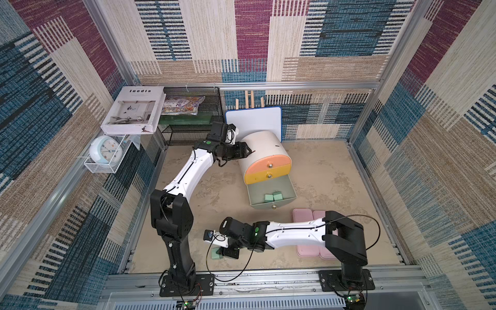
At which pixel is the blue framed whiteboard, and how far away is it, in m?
(269, 119), 1.069 m
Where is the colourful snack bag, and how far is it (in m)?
(184, 105), 0.854 m
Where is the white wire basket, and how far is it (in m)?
(107, 152), 0.666 m
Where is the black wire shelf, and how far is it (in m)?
(189, 115), 0.830 m
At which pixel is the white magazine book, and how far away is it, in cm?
(136, 110), 76.4 cm
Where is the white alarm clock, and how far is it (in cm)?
(103, 149), 65.8 cm
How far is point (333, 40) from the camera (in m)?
0.819
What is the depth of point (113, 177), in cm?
81.7
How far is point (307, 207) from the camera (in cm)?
95.2
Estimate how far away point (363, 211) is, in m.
0.940
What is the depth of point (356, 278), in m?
0.618
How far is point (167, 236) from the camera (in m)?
0.540
